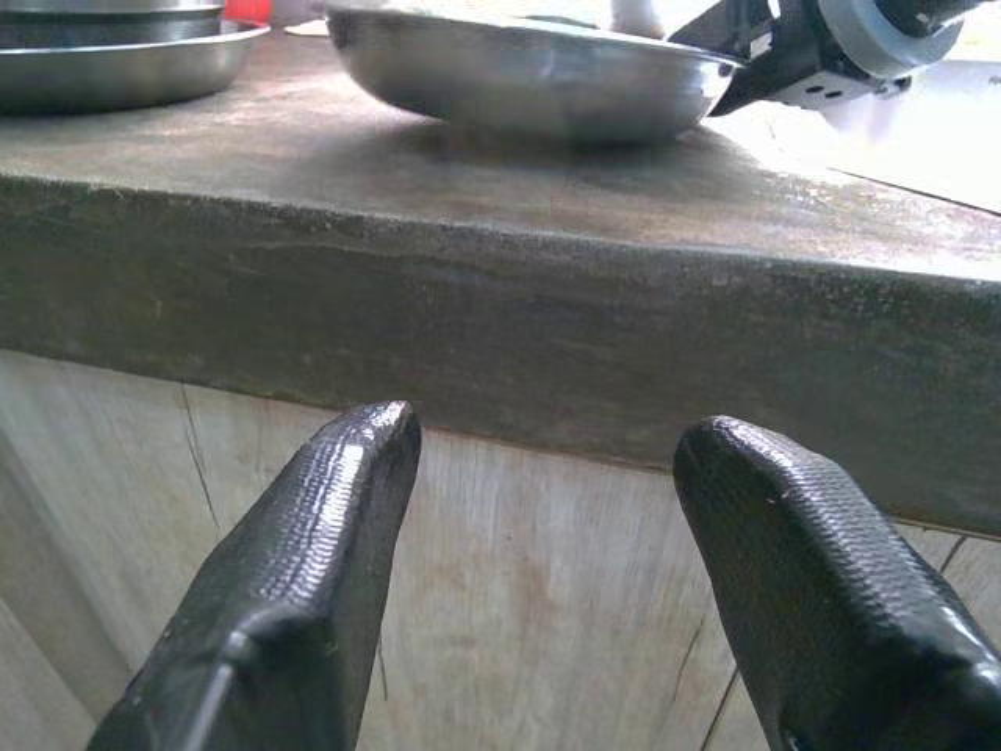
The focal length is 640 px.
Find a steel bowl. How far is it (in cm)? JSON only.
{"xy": [526, 77], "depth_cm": 20.5}
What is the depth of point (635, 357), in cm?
18.7
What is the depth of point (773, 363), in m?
0.177
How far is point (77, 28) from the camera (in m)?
0.277
